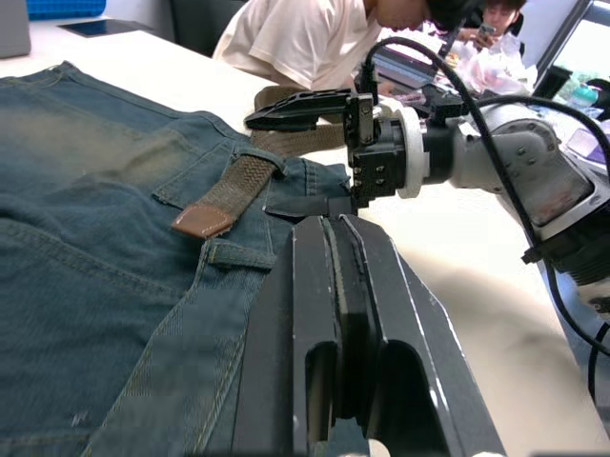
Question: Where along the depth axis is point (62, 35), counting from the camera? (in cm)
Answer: 53.1 cm

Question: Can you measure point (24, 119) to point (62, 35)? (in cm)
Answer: 29.1 cm

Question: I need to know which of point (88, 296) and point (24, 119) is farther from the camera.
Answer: point (24, 119)

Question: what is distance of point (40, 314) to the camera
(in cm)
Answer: 18.2 cm

